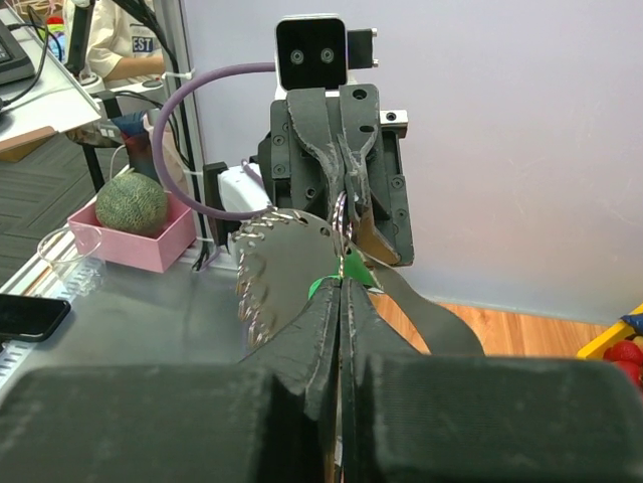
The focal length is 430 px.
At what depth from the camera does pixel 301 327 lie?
0.329ft

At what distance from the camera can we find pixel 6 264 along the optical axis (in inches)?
75.34

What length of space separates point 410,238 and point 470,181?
0.473 meters

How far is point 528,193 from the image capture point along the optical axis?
25.29 inches

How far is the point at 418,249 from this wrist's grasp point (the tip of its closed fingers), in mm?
618

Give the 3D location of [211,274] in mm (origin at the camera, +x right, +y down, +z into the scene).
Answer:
(-193, 58, 772)

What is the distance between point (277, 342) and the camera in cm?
9.2

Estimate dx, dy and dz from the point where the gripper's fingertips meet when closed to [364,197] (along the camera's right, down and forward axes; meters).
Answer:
(0.014, -0.032, -0.007)

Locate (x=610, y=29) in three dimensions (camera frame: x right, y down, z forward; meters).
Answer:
(0.345, -0.252, 0.492)

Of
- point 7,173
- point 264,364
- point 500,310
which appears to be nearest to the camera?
point 264,364

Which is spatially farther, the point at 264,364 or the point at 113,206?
the point at 113,206

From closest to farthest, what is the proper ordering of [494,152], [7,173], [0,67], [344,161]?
[344,161], [0,67], [494,152], [7,173]

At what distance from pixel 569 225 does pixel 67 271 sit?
0.835 m

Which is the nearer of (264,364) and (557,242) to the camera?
(264,364)

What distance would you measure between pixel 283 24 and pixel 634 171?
0.585 m

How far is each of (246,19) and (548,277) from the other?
0.627 meters

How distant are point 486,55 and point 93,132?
1271 millimetres

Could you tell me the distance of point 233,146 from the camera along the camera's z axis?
2.249 ft

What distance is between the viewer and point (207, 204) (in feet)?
1.877

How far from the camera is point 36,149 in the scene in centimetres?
265.8

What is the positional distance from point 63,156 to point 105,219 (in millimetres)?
2240

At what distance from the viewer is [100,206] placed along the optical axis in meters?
0.749

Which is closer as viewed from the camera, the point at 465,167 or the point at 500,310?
the point at 465,167

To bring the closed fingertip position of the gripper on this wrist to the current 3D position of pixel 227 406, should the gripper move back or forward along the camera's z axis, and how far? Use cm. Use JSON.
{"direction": "back", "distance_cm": 11.4}

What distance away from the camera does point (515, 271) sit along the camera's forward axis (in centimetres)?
73.4

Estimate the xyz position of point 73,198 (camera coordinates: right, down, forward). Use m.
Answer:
(-1.289, -0.223, 2.294)

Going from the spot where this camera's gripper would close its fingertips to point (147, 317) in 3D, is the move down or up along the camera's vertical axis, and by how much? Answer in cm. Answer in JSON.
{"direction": "down", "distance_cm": 10.3}
